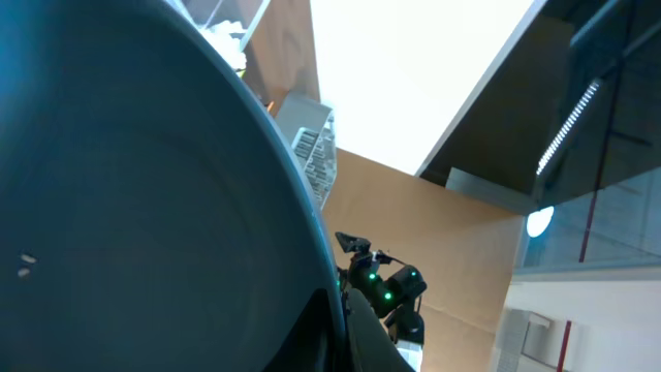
**Question:** What depth would a depth sensor at the camera report for the surface at (x=214, y=297)?
**Answer:** Close to 13.3 cm.

**Question:** How far does the camera sit from the surface at (x=557, y=142)?
**Answer:** Roughly 249.0 cm.

**Question:** From where the camera sits, does the surface at (x=647, y=277) lie nearer than the surface at (x=378, y=106)? Yes or no?
**Answer:** no

**Question:** Is the surface at (x=497, y=234) nearer to the point the photo was taken from than the surface at (x=154, y=266)? Yes or no?
**Answer:** no

**Question:** I need the actual distance from the surface at (x=214, y=297) to the surface at (x=497, y=234), not the on-screen one.
**Answer:** Best guess: 124.2 cm.

**Question:** Give me the depth of the surface at (x=43, y=184).
**Answer:** The camera is 13.1 cm from the surface at (x=43, y=184).

**Question:** Determine the distance from the surface at (x=378, y=106) to the surface at (x=647, y=277).
**Answer:** Estimated: 175.2 cm.

